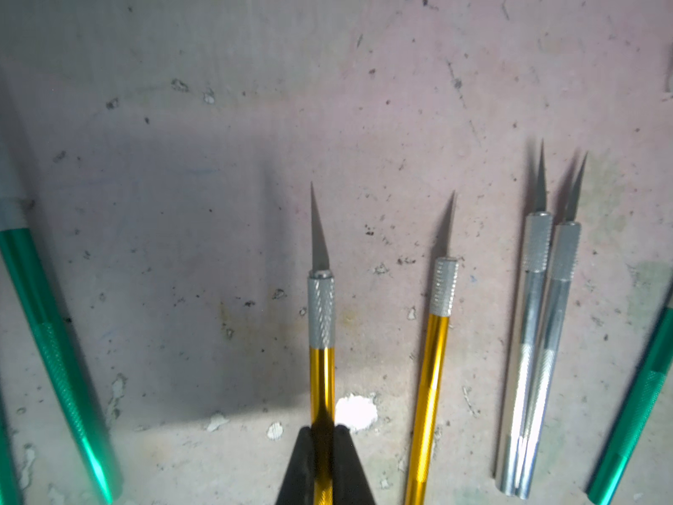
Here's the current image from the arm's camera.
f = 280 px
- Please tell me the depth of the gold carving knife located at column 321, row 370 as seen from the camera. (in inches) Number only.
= 3.6
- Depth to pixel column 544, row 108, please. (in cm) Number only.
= 10.9
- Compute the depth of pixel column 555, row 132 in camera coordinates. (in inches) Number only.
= 4.4
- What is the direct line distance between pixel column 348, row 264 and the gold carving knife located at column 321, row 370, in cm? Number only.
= 3.5
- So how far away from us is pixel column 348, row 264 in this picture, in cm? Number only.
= 10.3
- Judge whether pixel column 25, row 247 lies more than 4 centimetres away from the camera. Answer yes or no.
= yes
